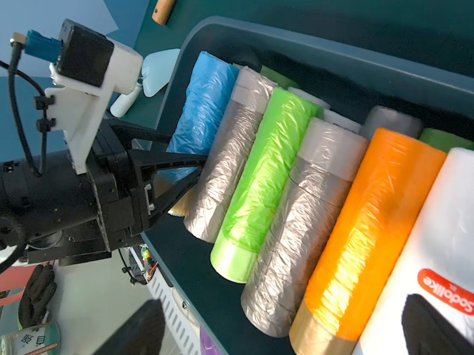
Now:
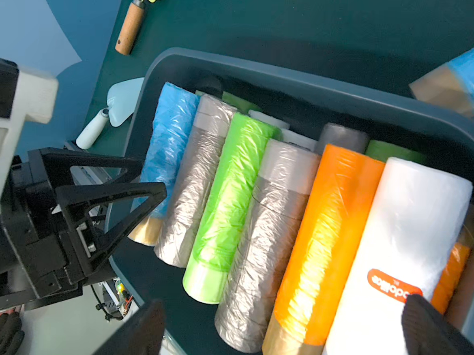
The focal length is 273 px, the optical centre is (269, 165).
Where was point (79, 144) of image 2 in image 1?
[113, 113]
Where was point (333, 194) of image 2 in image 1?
[383, 183]
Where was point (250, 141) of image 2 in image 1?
[291, 119]
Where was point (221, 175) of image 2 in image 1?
[258, 153]
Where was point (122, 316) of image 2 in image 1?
[144, 282]
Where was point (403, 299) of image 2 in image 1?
[458, 306]
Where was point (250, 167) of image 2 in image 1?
[288, 146]
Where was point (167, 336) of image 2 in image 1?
[190, 308]
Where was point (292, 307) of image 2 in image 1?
[326, 297]
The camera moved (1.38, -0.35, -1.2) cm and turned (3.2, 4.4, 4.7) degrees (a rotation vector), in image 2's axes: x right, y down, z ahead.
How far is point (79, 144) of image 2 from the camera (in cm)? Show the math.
Match in image 1: (113, 113)
Lens distortion: small
Corrected for the turn = (113, 113) rotated by (-3.2, -4.4, -4.7) degrees = (82, 141)
Disparity in x = 82 − 79 = 3 px, too small to triangulate
Depth by eye ≈ 51.0 cm
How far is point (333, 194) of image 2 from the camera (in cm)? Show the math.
Match in image 1: (383, 183)
Lens distortion: small
Corrected for the turn = (383, 183) rotated by (-3.2, -4.4, -4.7) degrees = (361, 189)
Disparity in x = 361 − 333 = 28 px
Pixels from centre = 361 − 269 = 92 px
Depth = (focal length × move right − pixels from centre × move ahead) / disparity = (273 × 1.38 − 92 × (-1.2)) / 28 = (376.74 − (-110.4)) / 28 = 487.14 / 28 = 17.4 cm
